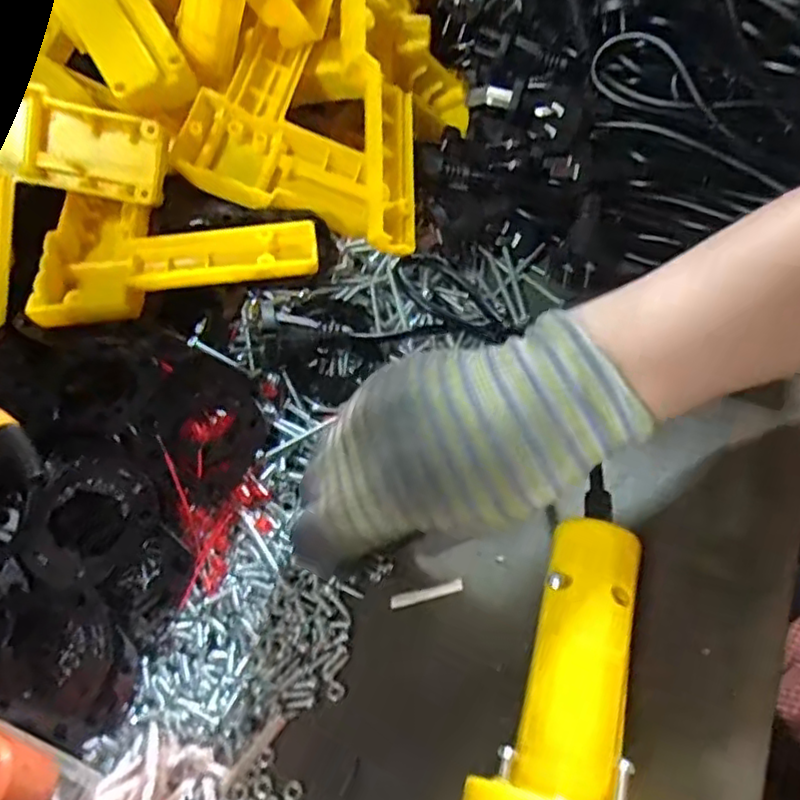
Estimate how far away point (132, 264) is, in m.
0.345
